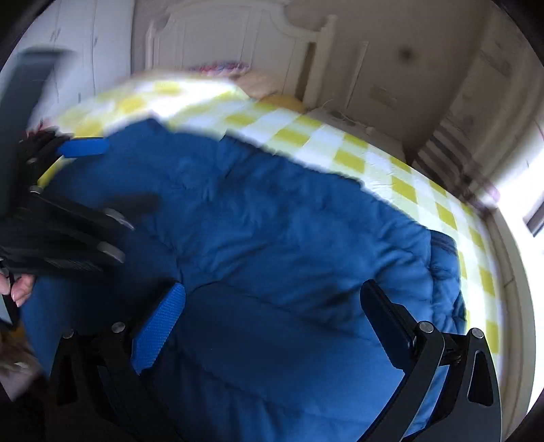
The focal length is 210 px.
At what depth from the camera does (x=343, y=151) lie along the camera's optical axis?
1.179 ft

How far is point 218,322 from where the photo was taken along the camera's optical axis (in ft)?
0.35

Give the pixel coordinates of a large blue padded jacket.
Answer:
(289, 238)

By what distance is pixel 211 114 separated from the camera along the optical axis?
38.0cm

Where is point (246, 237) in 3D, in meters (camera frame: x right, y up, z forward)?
(-0.020, -0.008, 0.147)

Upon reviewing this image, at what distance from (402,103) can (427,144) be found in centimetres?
31.7

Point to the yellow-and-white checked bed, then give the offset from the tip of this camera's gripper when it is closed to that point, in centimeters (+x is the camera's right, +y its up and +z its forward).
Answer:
(343,159), offset (12.1, 15.2, 21.0)

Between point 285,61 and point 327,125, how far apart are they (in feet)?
2.78

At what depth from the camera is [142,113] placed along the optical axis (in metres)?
0.32

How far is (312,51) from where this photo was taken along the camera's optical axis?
0.81m

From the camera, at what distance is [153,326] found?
0.228ft

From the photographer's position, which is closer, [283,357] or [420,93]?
[283,357]

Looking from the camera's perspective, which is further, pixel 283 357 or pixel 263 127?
pixel 263 127

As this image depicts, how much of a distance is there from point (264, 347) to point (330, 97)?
121.5 cm

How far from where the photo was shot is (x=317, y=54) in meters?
0.81

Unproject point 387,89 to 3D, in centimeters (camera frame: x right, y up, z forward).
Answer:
(59.5, 71.8, 80.8)

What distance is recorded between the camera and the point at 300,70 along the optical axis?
916mm

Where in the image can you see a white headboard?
(245, 30)

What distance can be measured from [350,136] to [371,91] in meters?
0.76
